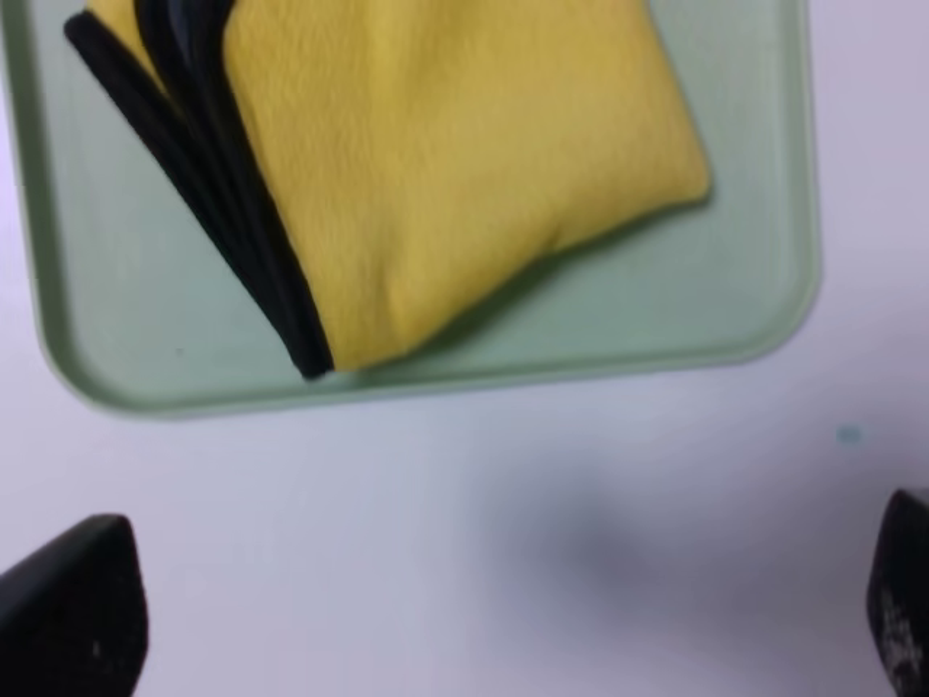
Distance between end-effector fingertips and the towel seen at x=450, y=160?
The towel seen at x=450, y=160 is 16.9 cm away.
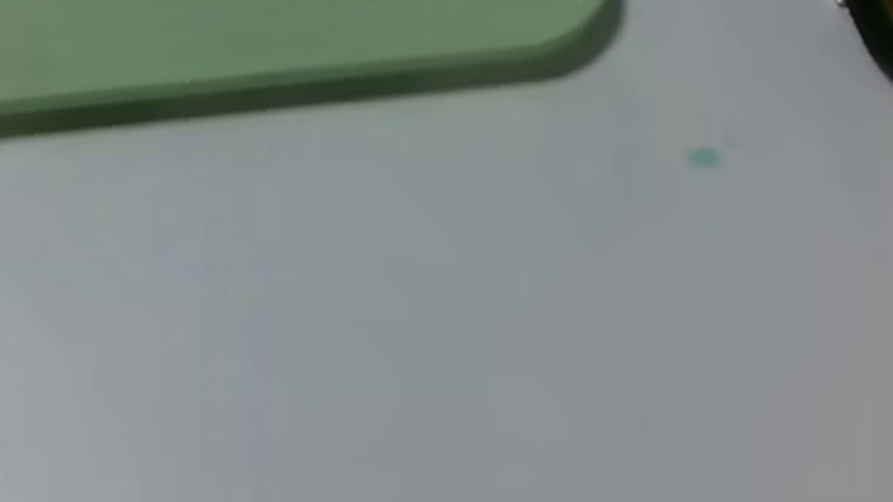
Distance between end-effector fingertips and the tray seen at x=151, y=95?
The tray seen at x=151, y=95 is 29.9 cm away.
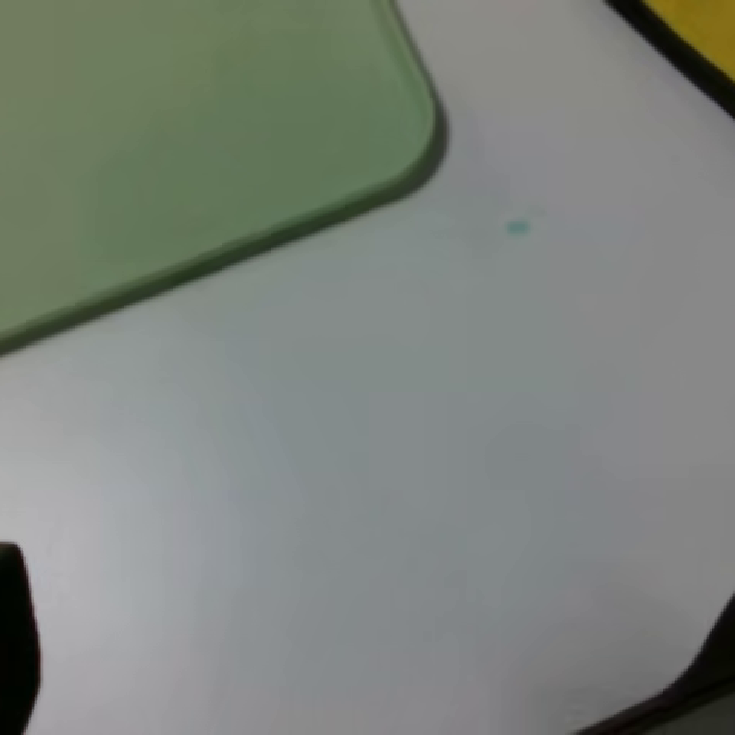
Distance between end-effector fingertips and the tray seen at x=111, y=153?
The tray seen at x=111, y=153 is 31.9 cm away.
